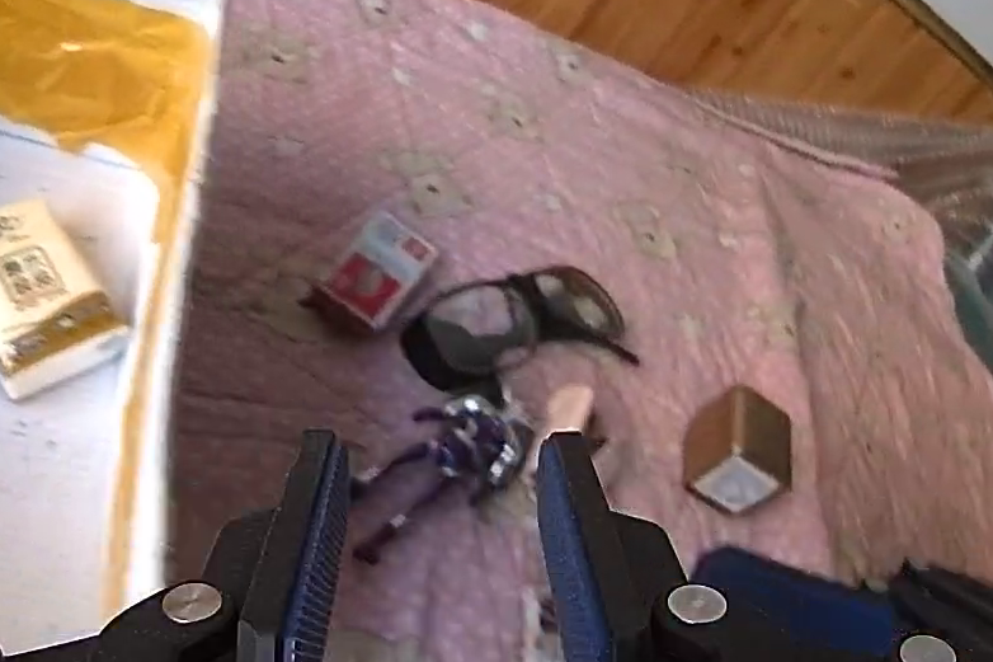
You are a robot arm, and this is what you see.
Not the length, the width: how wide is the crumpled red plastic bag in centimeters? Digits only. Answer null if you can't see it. null
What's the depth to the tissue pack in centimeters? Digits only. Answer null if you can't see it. 26.4
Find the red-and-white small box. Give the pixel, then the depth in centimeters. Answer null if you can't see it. (375, 275), 37.4 cm
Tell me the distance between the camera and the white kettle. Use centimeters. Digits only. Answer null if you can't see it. null
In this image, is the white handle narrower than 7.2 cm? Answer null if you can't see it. null
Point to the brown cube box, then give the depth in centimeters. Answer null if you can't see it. (737, 450), 37.2 cm
